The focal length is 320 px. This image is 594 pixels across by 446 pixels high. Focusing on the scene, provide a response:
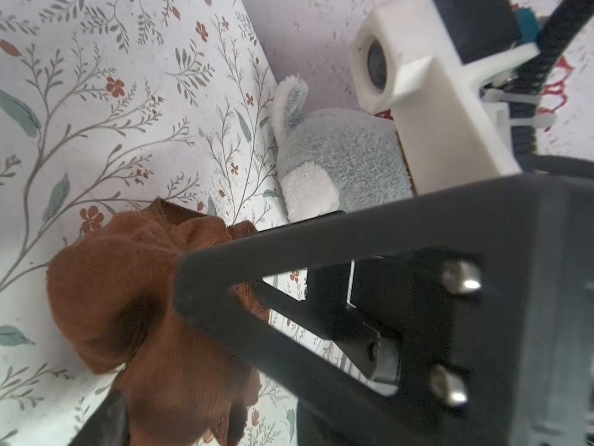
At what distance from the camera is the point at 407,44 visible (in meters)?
0.134

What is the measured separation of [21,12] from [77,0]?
42mm

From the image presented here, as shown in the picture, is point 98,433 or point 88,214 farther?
point 88,214

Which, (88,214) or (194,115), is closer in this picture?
(88,214)

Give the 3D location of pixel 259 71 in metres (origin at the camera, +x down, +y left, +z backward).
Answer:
(-0.161, 0.044, -0.361)

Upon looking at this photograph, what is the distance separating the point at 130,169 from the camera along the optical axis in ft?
0.618

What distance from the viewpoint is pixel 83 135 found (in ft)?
0.531

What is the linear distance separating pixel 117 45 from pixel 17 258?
149 millimetres

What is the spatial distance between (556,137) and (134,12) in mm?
427

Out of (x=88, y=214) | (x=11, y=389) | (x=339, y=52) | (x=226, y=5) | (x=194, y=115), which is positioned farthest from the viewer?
(x=339, y=52)

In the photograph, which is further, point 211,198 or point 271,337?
point 211,198

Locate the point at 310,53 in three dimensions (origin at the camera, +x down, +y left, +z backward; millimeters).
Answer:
(-192, -12, -399)

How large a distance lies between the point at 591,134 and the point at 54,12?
19.07 inches

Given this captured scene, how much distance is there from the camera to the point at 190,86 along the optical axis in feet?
0.849

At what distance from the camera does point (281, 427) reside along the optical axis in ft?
1.024

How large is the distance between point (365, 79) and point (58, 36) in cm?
16.9

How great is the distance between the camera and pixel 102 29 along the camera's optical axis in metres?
0.187

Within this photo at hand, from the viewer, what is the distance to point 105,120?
6.99 inches

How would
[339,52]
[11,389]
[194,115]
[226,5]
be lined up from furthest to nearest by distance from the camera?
[339,52], [226,5], [194,115], [11,389]

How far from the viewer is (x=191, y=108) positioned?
25.4cm

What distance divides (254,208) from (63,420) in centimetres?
21.6

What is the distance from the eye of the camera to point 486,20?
12.6 cm

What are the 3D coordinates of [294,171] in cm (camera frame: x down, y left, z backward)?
(-4.9, 0.6, -32.7)
